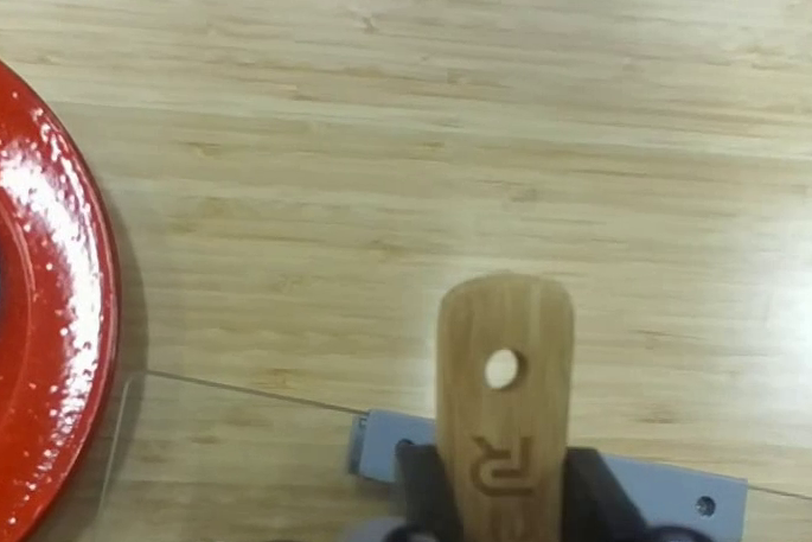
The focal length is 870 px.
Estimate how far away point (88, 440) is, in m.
0.306
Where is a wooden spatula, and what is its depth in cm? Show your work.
Location: (505, 312)
Edges: (446, 468), (561, 474)
Size in the image = sqrt((561 - 446)**2 + (474 - 468)**2) = 115 px
Real size ~ 2.1 cm
Distance = focal length * real size / size in the image = 870 * 2.1 / 115 = 15.9 cm
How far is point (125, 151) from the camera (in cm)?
35.3
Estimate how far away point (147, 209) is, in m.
0.349
